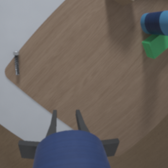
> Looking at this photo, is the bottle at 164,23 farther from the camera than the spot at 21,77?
No
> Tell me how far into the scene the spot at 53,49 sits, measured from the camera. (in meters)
0.226 m
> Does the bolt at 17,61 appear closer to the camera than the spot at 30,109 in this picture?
Yes
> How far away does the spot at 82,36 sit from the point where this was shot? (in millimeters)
228 mm
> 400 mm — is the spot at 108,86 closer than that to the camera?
Yes
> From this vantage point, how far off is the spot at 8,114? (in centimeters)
25.8 cm
